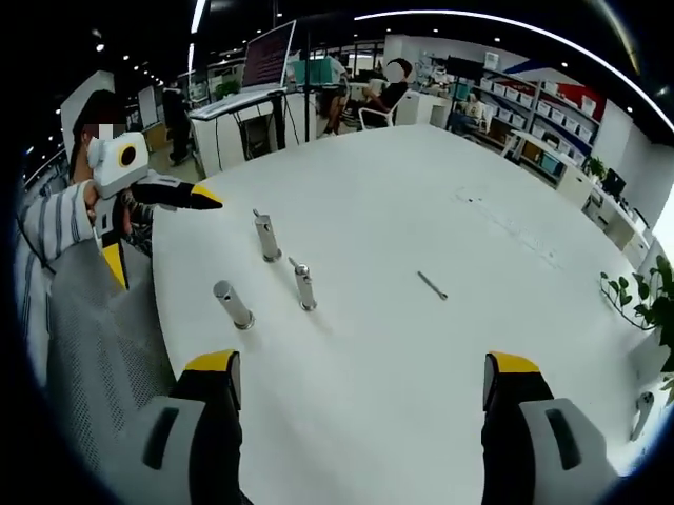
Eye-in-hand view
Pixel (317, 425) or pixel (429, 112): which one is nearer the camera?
pixel (317, 425)
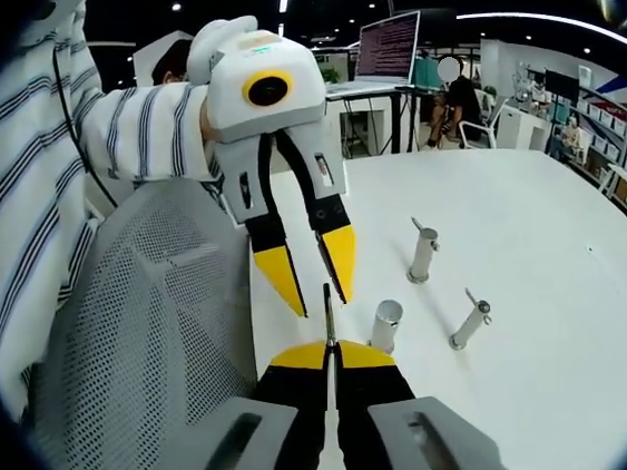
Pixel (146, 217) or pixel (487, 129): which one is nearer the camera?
pixel (146, 217)
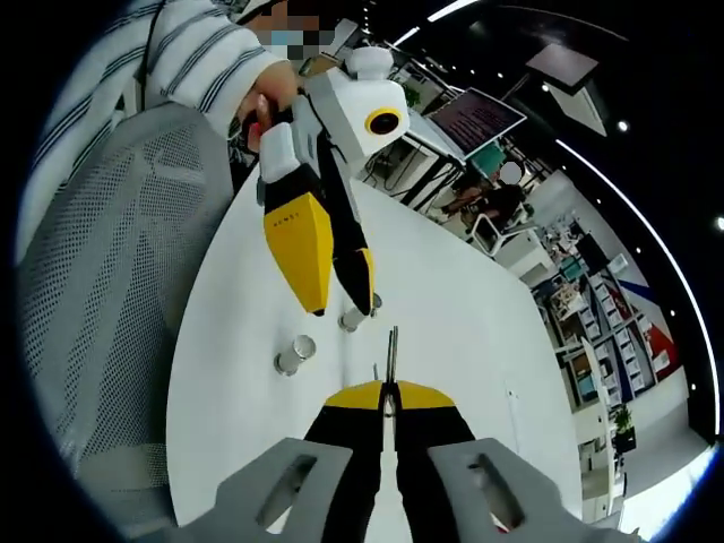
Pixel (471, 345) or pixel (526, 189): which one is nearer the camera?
pixel (471, 345)
